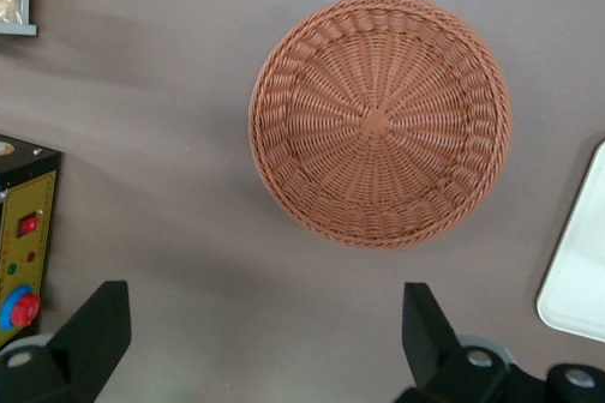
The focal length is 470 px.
Report the distance the reddish-brown wicker basket @ (379, 121) lies ahead of the fingertips along the gripper's heading. In millimetres, please. Number only. -> 407
how far to strafe and how far to raise or lower to aim at the reddish-brown wicker basket @ (379, 121)
In millimetres, please. Number only. Use signs: + is left and down. -> [-106, -8]
